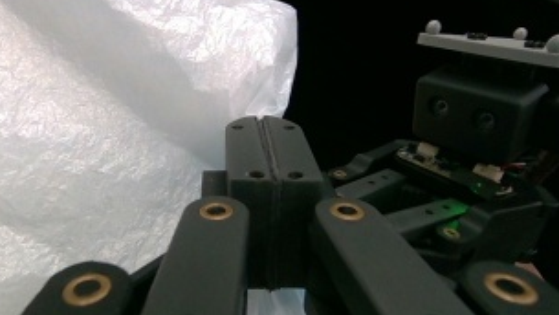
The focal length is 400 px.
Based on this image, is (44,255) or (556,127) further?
(556,127)

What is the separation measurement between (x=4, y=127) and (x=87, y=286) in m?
0.108

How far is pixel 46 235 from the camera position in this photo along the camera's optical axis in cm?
12.6

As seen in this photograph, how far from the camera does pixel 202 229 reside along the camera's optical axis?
0.071m

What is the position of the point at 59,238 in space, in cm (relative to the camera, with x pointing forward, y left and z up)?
(12.6, 7.4, -2.8)

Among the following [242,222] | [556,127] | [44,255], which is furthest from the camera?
[556,127]

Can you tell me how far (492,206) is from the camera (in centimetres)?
15.2

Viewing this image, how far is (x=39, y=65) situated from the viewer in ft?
0.470

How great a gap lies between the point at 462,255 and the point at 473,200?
0.92 inches

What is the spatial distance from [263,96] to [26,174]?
0.088 m

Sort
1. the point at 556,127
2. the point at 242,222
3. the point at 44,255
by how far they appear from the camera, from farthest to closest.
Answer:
the point at 556,127
the point at 44,255
the point at 242,222

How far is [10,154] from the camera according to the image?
13.1cm

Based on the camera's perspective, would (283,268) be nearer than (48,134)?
Yes

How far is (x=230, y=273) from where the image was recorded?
0.199ft

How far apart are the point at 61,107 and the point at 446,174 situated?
0.498 feet

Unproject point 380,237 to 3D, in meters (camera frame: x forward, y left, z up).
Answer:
(0.072, -0.018, -0.014)

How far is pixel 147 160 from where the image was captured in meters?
0.140

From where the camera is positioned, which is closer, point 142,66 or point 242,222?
point 242,222

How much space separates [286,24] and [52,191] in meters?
0.108

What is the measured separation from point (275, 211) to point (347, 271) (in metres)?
0.028

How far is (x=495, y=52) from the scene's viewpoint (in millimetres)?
157

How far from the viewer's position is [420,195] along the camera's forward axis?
17.1 centimetres

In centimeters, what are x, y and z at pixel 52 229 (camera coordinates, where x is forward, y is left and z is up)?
(12.7, 7.7, -2.5)
